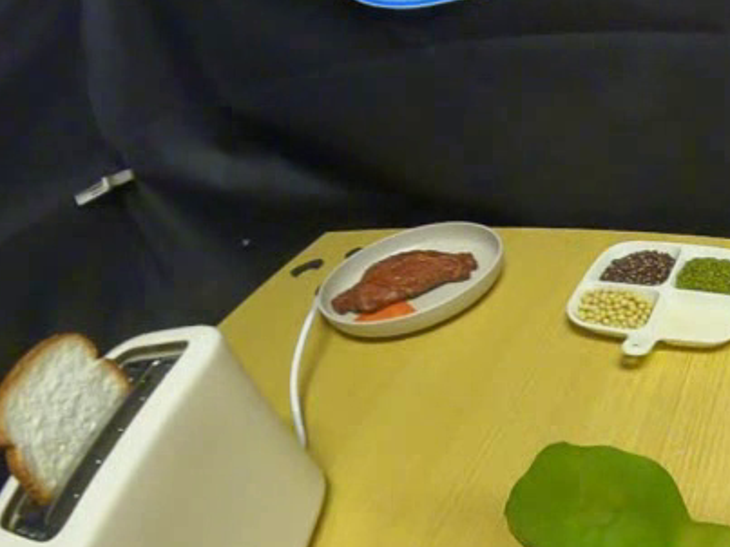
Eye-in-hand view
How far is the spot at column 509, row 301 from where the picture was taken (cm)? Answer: About 55.3 cm
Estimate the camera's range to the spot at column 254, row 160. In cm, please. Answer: About 93.9 cm
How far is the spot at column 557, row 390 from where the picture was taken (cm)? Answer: About 41.5 cm
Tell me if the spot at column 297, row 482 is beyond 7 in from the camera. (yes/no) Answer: Yes
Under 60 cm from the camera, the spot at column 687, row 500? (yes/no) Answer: Yes
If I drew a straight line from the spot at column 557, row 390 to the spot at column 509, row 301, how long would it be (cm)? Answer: About 15.4 cm
